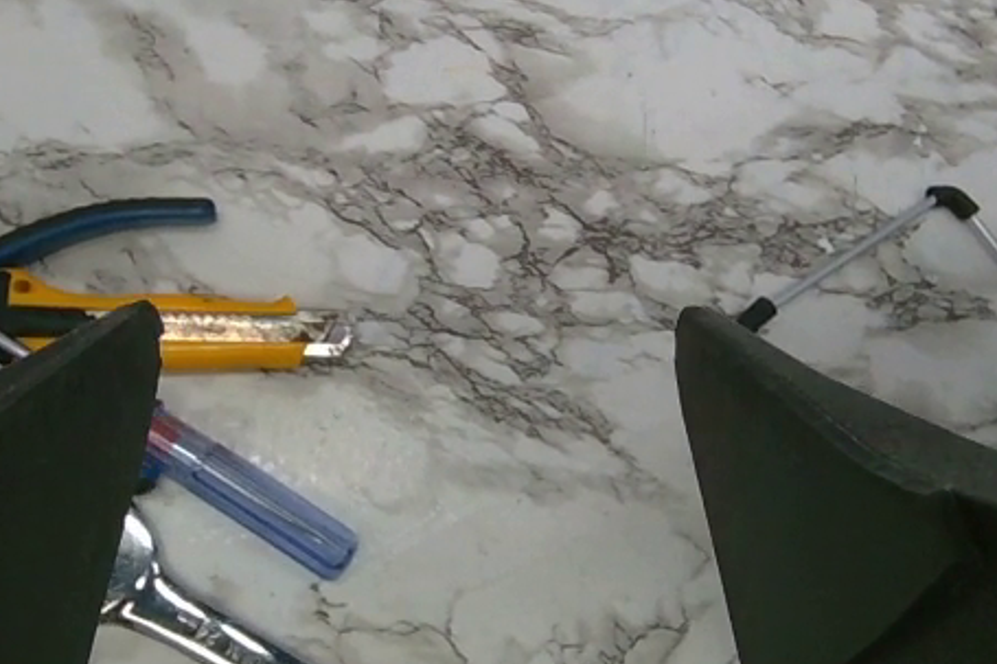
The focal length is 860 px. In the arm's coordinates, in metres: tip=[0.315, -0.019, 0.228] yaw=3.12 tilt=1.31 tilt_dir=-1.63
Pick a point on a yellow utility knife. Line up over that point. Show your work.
Yellow utility knife: pixel (209, 332)
Going straight down, the gripper lands at: (360, 485)
Offset right in the picture ≈ -0.063 m
Offset up in the picture ≈ 0.056 m
Picture right, in the arm's axes = (cos(yaw), sin(yaw)) = (cos(3.12), sin(3.12)) = (-1.000, 0.022)
Picture up, in the arm's axes = (-sin(yaw), cos(yaw)) = (-0.022, -1.000)
Move = offset right × picture right + offset up × picture up = -0.063 × (-1.000, 0.022) + 0.056 × (-0.022, -1.000) = (0.062, -0.057) m
New position = tip + move = (0.315, -0.019) + (0.062, -0.057) = (0.377, -0.076) m
Distance to move = √(0.062² + (-0.057)²) = 0.084 m
Lined up already (within 0.02 m)? 0.084 ≥ 0.02, so no
